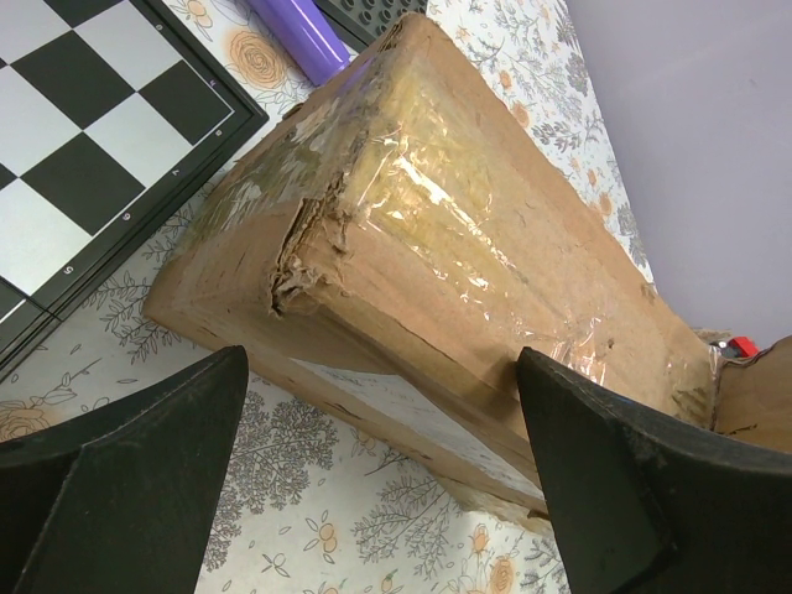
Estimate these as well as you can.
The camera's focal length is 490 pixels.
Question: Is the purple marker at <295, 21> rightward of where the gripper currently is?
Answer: No

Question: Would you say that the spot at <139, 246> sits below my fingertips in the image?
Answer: No.

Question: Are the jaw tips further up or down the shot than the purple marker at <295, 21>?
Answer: In the shot, the jaw tips appear further down.

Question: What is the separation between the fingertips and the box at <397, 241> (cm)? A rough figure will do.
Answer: My estimate: 5cm.

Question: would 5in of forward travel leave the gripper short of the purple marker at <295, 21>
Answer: Yes

